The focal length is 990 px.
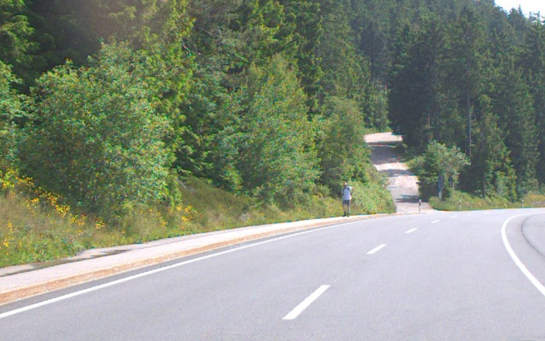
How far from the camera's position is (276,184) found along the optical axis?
47.5 meters

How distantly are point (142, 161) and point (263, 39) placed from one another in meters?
28.1

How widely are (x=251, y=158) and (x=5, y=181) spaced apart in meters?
24.6

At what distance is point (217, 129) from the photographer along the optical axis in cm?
4434

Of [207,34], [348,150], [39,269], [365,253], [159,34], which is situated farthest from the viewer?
[348,150]

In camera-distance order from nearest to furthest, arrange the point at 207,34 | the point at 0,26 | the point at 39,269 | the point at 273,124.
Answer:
the point at 39,269 → the point at 0,26 → the point at 273,124 → the point at 207,34

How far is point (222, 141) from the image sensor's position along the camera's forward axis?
4392 cm

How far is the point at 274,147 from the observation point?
45.5 m

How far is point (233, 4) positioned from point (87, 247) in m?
26.2

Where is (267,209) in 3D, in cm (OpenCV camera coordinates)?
(-24, 174, 4632)

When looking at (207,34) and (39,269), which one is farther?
(207,34)

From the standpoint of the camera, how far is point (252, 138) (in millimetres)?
46350

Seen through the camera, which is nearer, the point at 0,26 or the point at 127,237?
the point at 127,237

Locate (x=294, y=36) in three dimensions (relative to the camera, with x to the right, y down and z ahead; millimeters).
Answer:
(1411, -8311, 64711)

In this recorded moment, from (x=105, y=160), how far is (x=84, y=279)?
12020mm

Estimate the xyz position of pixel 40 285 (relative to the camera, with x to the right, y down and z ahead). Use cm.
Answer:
(-328, 155, 1404)

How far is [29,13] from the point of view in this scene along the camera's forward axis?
33.4 m

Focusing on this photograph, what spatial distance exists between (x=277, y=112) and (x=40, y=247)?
28187mm

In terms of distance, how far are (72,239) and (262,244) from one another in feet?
19.9

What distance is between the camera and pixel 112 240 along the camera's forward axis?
82.8 feet

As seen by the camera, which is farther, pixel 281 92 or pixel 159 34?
pixel 281 92

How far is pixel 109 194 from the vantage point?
1025 inches

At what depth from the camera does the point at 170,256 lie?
20.7 metres
